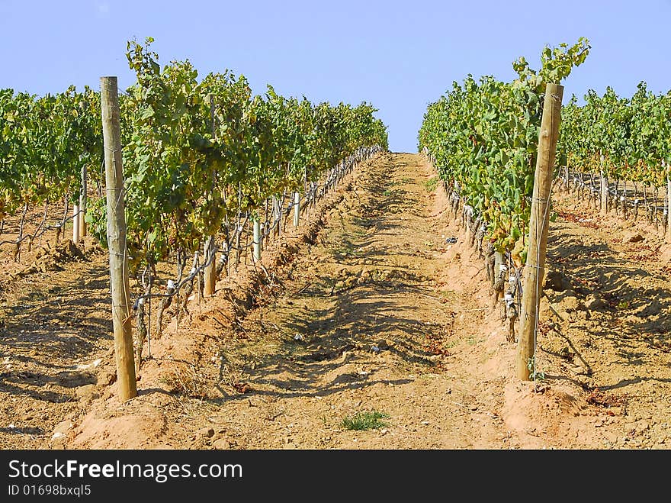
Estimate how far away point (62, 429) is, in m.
7.816
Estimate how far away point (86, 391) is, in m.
8.832
